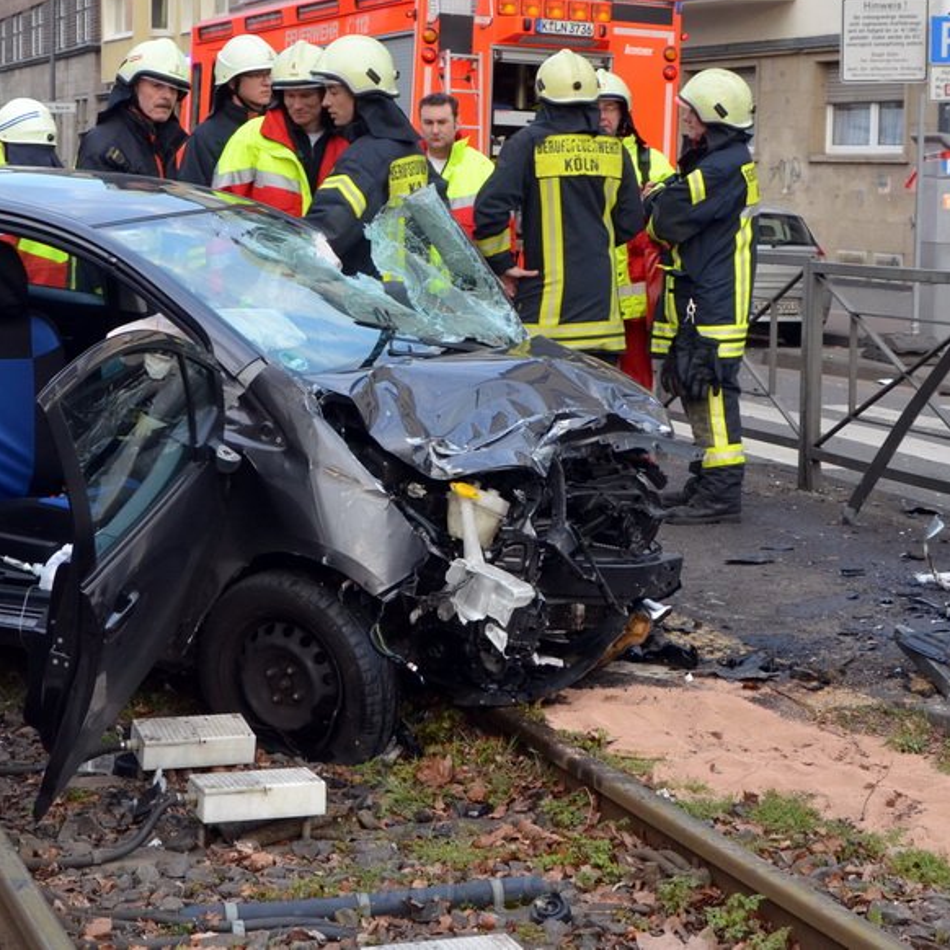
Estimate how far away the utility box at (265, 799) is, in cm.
502.7
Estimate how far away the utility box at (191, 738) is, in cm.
537.1
